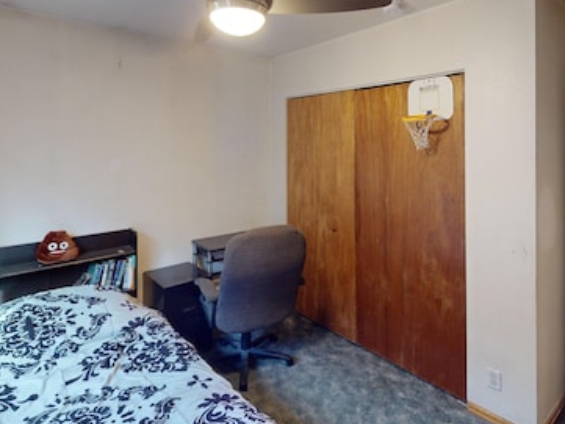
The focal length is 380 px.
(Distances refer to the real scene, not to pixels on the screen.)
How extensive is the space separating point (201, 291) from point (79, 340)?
32.8 inches

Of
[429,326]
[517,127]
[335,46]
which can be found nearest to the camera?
[517,127]

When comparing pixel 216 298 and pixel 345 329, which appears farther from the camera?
pixel 345 329

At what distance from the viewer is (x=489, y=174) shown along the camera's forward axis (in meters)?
1.94

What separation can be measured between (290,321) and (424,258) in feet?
4.91

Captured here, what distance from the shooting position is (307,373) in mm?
2630

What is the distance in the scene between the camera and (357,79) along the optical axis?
2.66 metres

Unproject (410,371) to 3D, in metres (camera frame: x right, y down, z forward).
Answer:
(0.89, 1.07, 2.54)

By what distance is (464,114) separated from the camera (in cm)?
204

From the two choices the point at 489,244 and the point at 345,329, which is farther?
the point at 345,329

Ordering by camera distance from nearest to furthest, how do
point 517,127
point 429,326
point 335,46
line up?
1. point 517,127
2. point 429,326
3. point 335,46

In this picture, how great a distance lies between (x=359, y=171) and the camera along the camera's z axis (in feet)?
9.14

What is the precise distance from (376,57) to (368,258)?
145 centimetres

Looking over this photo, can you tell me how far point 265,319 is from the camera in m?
2.50

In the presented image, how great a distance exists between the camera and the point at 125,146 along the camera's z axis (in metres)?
2.93

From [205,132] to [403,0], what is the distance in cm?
189

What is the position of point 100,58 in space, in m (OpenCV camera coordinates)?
(-1.25, -1.09, 2.77)

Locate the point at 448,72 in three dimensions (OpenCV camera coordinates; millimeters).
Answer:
(992, -829, 2088)

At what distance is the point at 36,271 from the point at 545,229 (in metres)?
2.96

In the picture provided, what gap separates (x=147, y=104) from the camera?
298cm

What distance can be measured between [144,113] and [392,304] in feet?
7.59

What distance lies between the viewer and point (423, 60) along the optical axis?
2201 millimetres
